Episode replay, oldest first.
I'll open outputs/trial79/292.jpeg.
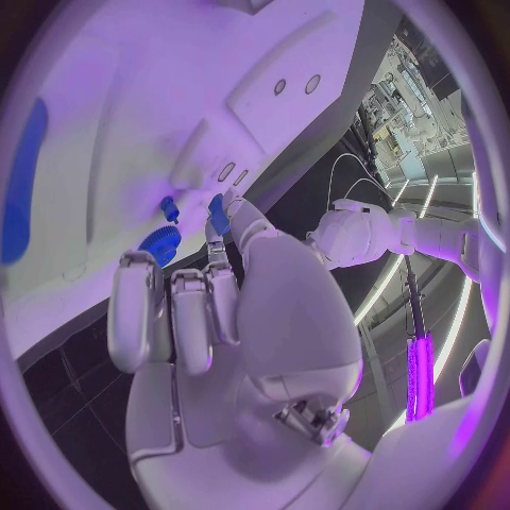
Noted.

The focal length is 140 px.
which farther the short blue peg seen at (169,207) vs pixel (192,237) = Pixel (192,237).
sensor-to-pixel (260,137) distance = 13.4 cm.
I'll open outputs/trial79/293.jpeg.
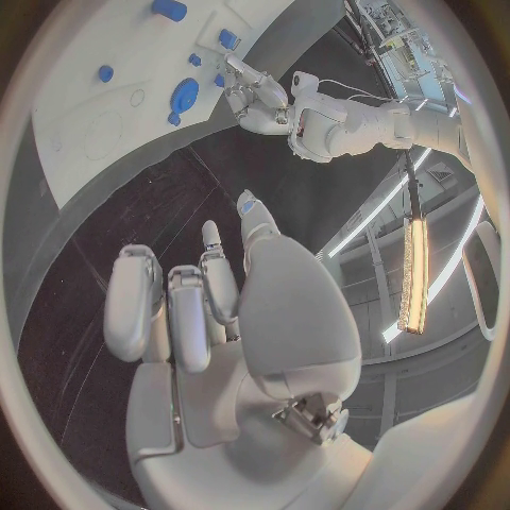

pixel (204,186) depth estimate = 96.3 cm.
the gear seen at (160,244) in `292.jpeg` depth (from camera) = 14.7 cm.
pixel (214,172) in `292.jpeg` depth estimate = 13.1 cm.
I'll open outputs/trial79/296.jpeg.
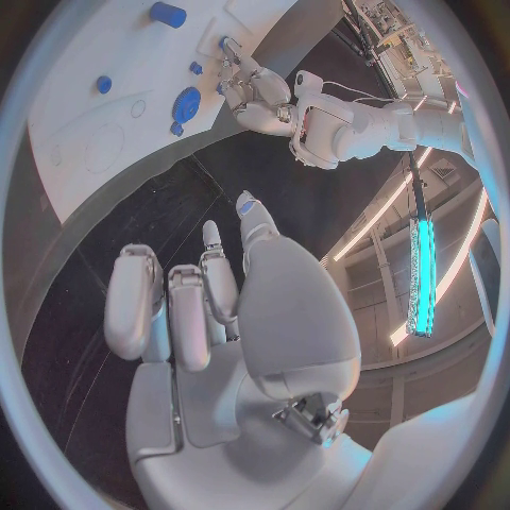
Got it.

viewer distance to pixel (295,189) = 103.0 cm.
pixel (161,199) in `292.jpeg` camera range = 11.3 cm.
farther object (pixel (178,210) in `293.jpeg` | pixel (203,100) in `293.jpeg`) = Pixel (178,210) in `293.jpeg`.
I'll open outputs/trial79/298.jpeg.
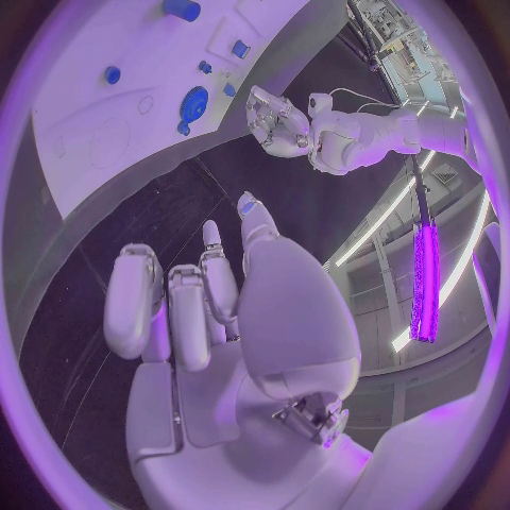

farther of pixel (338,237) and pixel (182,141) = Pixel (338,237).
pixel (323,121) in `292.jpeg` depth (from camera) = 20.7 cm.
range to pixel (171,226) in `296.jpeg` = 78.7 cm.
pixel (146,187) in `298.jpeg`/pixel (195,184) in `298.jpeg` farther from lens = Pixel (195,184) in `298.jpeg`.
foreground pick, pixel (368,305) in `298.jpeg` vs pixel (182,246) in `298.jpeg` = Pixel (182,246) in `298.jpeg`.
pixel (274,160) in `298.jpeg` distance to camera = 93.5 cm.
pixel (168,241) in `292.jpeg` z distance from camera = 15.6 cm.
